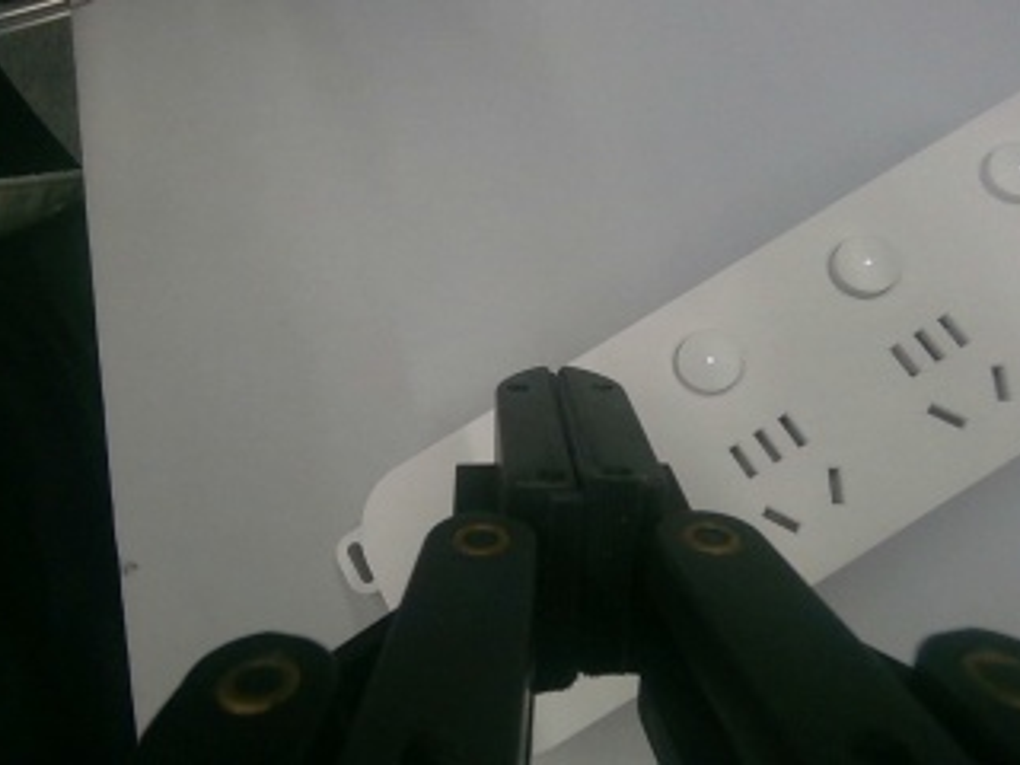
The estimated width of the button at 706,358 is 15 millimetres.
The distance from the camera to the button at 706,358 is 157 millimetres.
